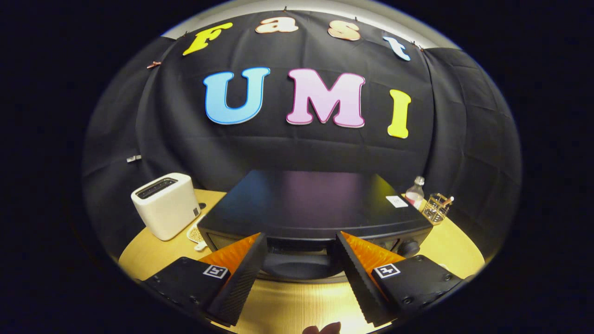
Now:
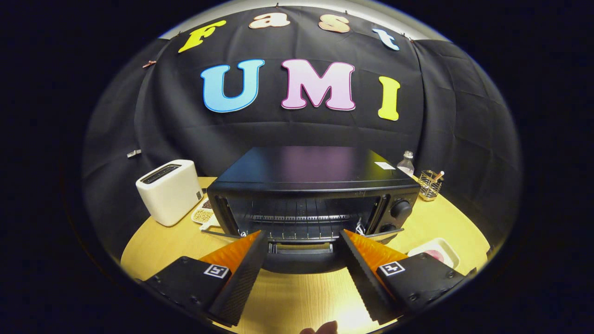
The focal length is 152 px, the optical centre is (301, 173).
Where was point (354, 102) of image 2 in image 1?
[363, 118]
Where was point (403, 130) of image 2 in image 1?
[412, 147]
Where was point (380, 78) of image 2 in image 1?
[391, 91]
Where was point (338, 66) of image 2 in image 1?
[348, 77]
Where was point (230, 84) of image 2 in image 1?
[234, 93]
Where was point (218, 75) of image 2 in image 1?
[221, 83]
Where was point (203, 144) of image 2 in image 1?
[203, 157]
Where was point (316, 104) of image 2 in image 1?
[323, 119]
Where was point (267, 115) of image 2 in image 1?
[271, 130]
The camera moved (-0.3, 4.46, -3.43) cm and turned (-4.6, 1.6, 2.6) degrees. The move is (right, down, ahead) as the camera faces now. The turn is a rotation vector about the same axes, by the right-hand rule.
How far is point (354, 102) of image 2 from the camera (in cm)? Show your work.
Same point in image 1: (363, 118)
Lens distortion: too large to triangulate
Estimated depth ≈ 65.1 cm
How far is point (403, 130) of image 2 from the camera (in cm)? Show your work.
Same point in image 1: (412, 147)
Lens distortion: too large to triangulate
Estimated depth ≈ 74.8 cm
